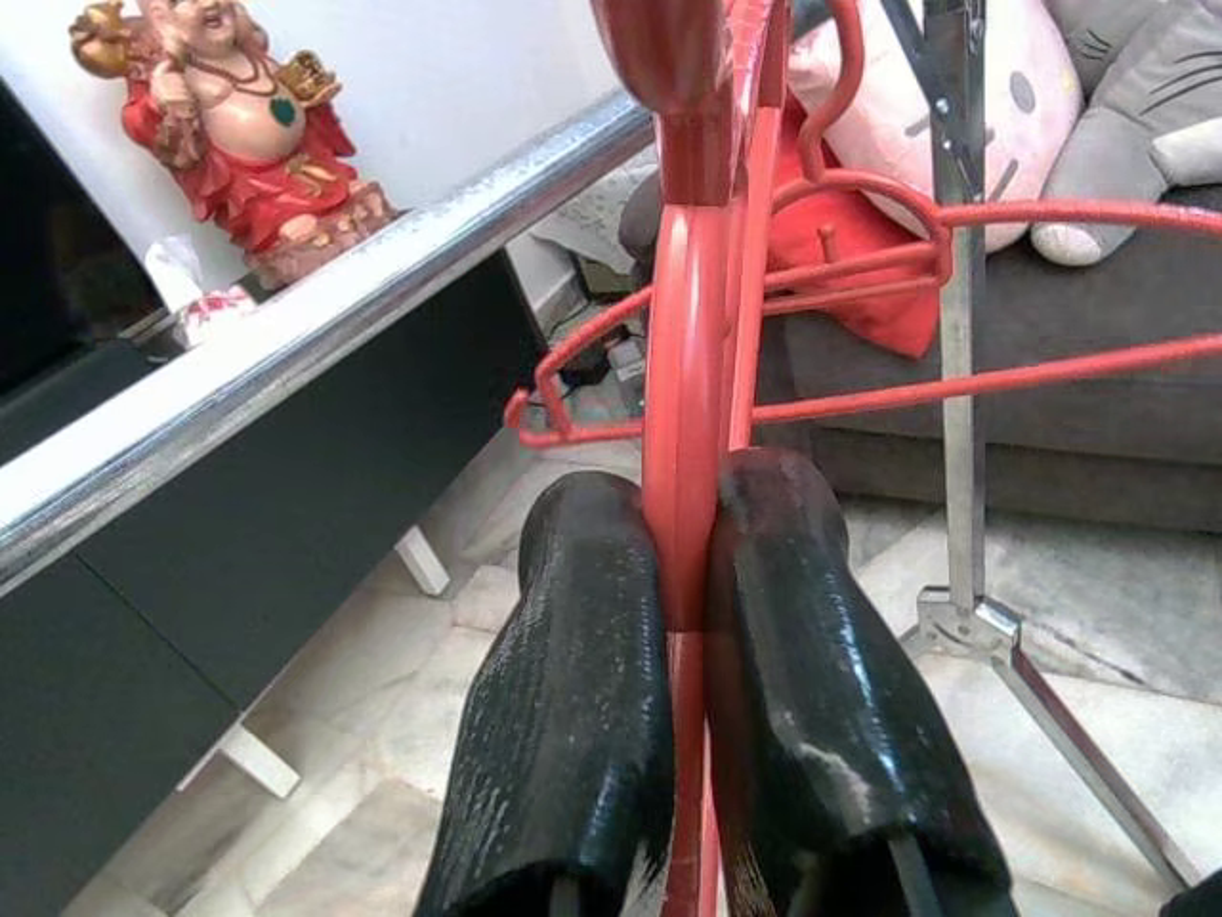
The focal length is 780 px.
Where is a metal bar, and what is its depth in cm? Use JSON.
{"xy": [104, 463], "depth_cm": 16.1}
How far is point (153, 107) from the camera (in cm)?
100.4
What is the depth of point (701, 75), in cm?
7.6
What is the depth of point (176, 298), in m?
0.962
